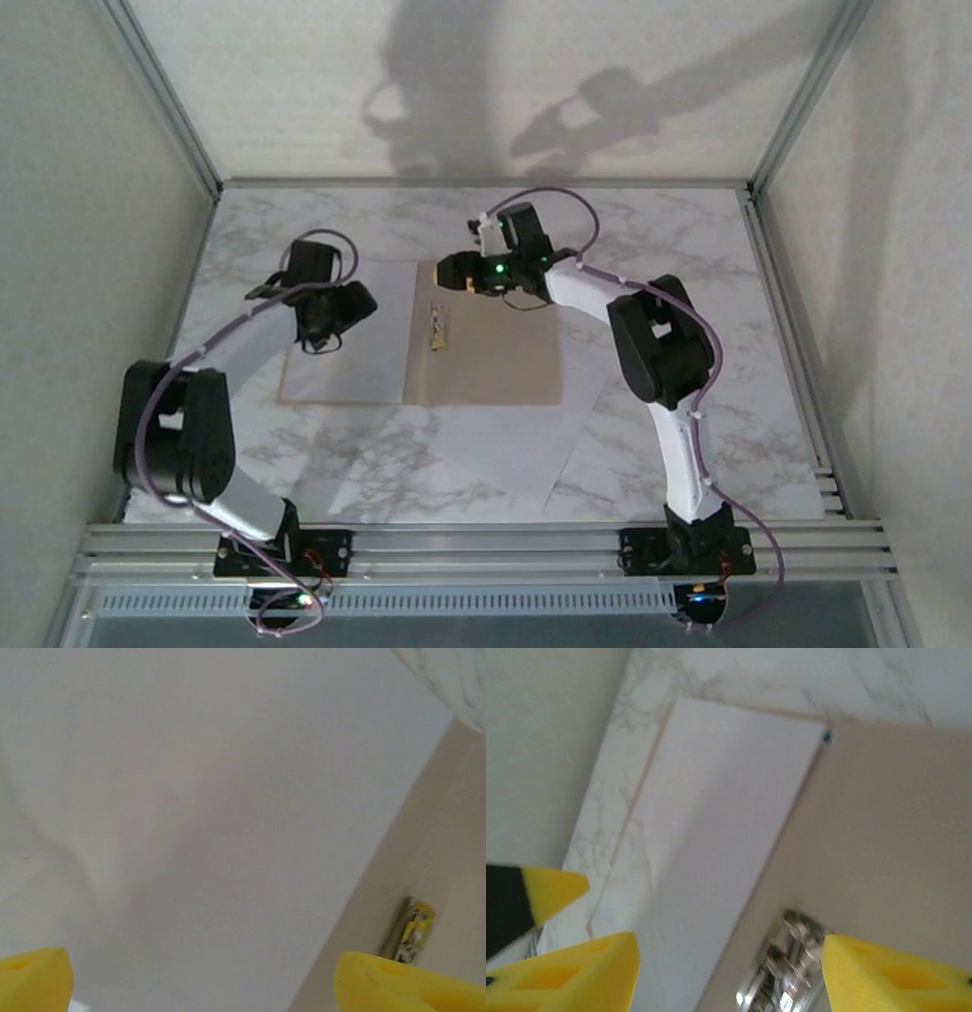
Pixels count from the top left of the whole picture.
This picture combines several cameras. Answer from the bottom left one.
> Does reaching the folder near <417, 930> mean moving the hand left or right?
Easy: right.
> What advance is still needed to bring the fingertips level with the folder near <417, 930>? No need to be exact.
Around 10 cm to go.
